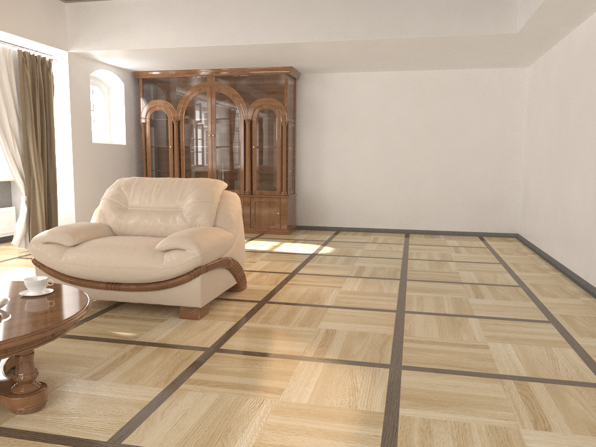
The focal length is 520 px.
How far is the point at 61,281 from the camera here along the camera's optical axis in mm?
3596

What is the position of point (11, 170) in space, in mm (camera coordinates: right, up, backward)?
(-3121, 573, -5619)

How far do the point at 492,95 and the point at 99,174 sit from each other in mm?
5394

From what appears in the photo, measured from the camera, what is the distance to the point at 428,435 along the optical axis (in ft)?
6.52

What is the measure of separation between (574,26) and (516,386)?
383cm

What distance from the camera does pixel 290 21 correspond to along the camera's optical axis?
217 inches

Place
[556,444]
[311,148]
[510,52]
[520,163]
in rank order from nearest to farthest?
[556,444] → [510,52] → [520,163] → [311,148]

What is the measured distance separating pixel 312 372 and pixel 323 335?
56 centimetres

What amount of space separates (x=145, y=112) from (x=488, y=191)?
5032 millimetres

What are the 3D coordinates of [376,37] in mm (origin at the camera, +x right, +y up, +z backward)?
(811, 1927, -5348)

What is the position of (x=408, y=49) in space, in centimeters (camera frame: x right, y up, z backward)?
(125, 197, -586)

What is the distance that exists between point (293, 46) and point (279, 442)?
471 cm

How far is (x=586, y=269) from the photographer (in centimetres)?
432

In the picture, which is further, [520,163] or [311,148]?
[311,148]

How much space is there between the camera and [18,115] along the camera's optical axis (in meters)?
5.64

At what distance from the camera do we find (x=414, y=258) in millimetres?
5612

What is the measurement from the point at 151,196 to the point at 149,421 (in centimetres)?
226

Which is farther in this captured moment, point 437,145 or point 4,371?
point 437,145

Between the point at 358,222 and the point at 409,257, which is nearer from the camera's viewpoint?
the point at 409,257

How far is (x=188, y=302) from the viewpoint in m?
3.40

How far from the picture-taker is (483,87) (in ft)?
23.1

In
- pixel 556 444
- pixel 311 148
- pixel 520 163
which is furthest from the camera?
pixel 311 148

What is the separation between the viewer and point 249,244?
6.45 m
